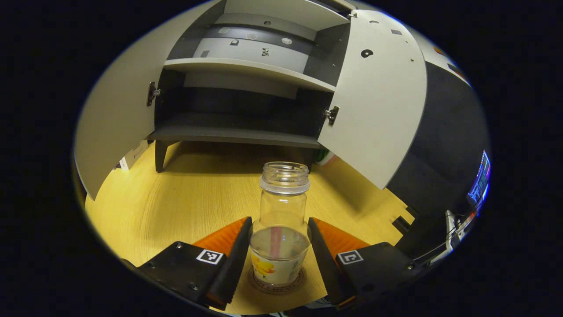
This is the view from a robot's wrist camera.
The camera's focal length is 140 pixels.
- Given the yellow wooden table at column 176, row 198 and the cabinet at column 237, row 132, return the one closer to the camera. Reply in plain English.
- Between the yellow wooden table at column 176, row 198 and the cabinet at column 237, row 132, the one closer to the camera is the yellow wooden table.
- Please tell me whether the surface at column 306, row 125 or the surface at column 276, row 72 is farther from the camera. Reply in plain English.
- In this photo, of the surface at column 306, row 125 and the surface at column 276, row 72, the more distant one is the surface at column 306, row 125.
- I'd like to know the distance between the yellow wooden table at column 176, row 198 and the cabinet at column 237, row 132. Reply in plain English.
- As the crow flies, the yellow wooden table at column 176, row 198 to the cabinet at column 237, row 132 is 0.213m.
- Depth reading at the surface at column 175, row 207? Reply in plain English.
- The distance from the camera to the surface at column 175, row 207 is 0.198m.
- What's the camera's distance to the surface at column 222, row 163? Reply in plain English.
- The surface at column 222, row 163 lies at roughly 0.367m from the camera.
- What's the distance from my viewpoint to the surface at column 383, row 230? Reply in plain English.
- Measured from the camera, the surface at column 383, row 230 is 0.244m away.
- nearer the camera? the surface at column 181, row 124 or the surface at column 209, row 121
Reply in plain English.
- Of the surface at column 209, row 121 and the surface at column 181, row 124, the one nearer the lens is the surface at column 181, row 124.
